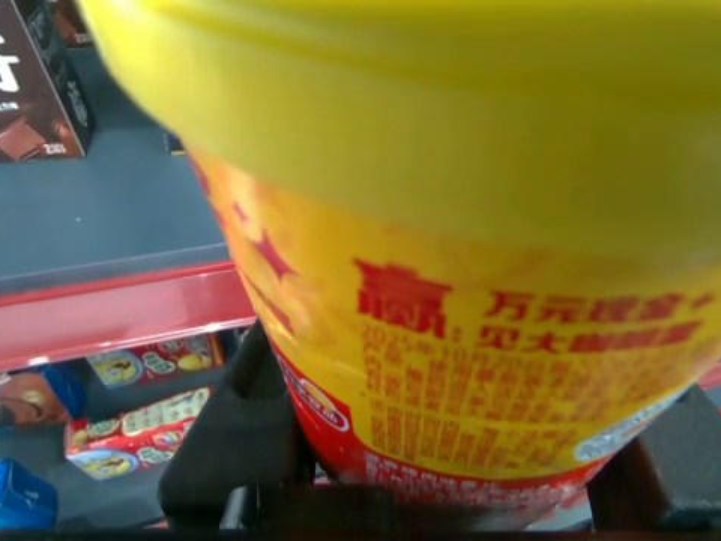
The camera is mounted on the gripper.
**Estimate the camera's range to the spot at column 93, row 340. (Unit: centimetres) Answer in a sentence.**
The spot at column 93, row 340 appears at a camera distance of 27.9 centimetres.

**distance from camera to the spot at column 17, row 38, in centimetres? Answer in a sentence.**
Seen from the camera, the spot at column 17, row 38 lies at a depth of 27.8 centimetres.

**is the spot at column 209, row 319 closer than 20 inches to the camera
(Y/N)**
Y

